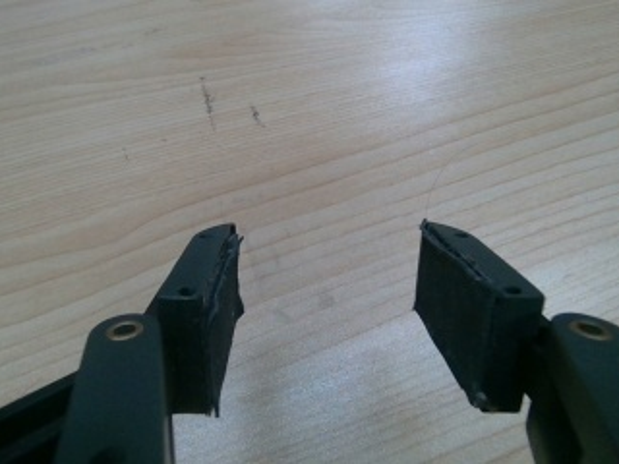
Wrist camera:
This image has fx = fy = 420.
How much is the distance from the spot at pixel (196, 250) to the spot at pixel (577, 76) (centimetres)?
21.5 cm.
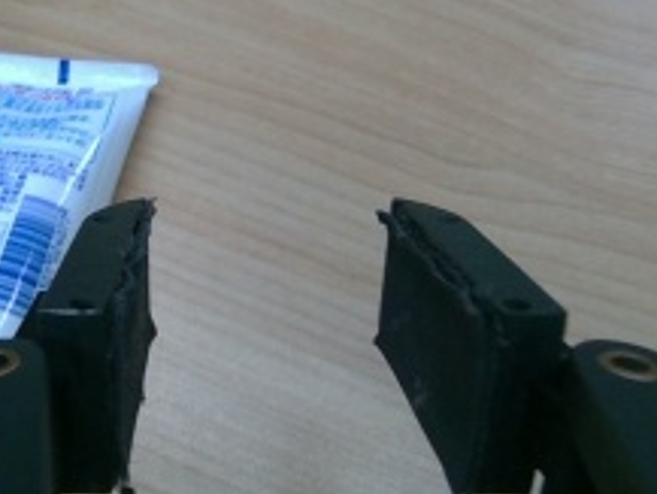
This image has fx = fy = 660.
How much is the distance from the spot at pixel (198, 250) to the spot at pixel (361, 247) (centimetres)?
4.5 cm.
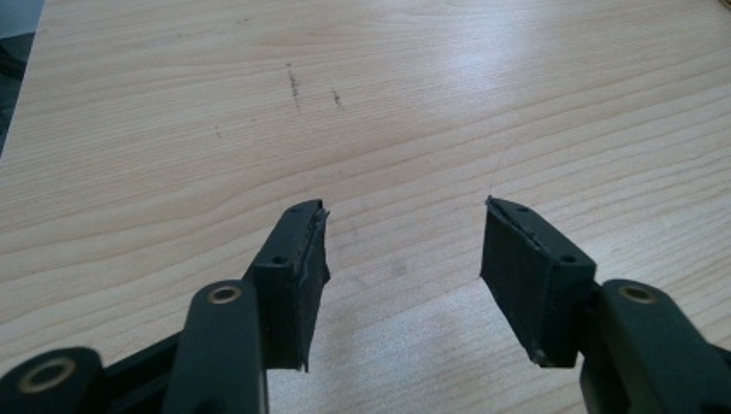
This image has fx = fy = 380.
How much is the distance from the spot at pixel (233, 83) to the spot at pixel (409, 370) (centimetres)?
17.4 cm.
